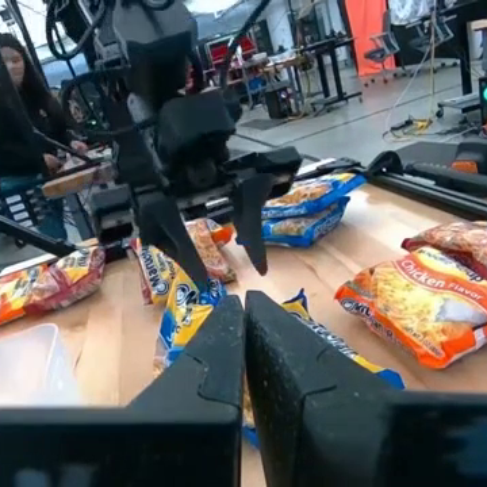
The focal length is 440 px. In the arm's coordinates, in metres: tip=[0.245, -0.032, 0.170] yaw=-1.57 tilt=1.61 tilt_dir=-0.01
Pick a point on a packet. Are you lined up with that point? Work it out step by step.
Packet: pixel (426, 303)
Going straight down, the gripper lands: below the image
Gap right in the image ≈ 0.128 m
Gap up in the image ≈ 0.200 m
Image right, in the arm's axes = (cos(yaw), sin(yaw)) = (cos(-1.57), sin(-1.57)) = (0.001, -1.000)
Image up, in the arm's axes = (-sin(yaw), cos(yaw)) = (1.000, 0.001)
Move = gap right * image right + gap up * image up = 0.128 * (0.001, -1.000) + 0.200 * (1.000, 0.001) = (0.200, -0.128) m
Goal = tip + move = (0.245, -0.032) + (0.200, -0.128) = (0.445, -0.160) m
Length of the move = sqrt(0.200^2 + (-0.128)^2) = 0.237 m
Lined up (within 0.02 m)? 0.237 >= 0.02, so no
